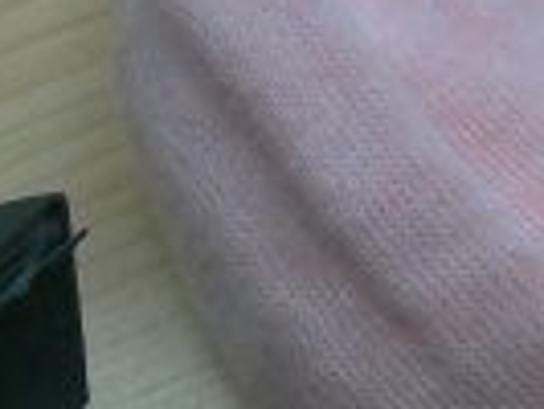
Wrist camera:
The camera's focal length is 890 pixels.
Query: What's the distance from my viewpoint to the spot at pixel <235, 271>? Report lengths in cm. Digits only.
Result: 15.1
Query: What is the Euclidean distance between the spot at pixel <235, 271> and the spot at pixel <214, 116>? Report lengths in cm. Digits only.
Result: 2.7
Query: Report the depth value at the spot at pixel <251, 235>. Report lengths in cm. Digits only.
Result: 15.0
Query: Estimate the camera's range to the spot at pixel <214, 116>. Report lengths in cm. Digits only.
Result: 15.4
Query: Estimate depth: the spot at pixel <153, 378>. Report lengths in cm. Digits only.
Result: 15.7
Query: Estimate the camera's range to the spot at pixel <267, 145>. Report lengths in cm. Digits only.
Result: 14.8
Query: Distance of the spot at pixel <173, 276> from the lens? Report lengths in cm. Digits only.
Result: 16.6
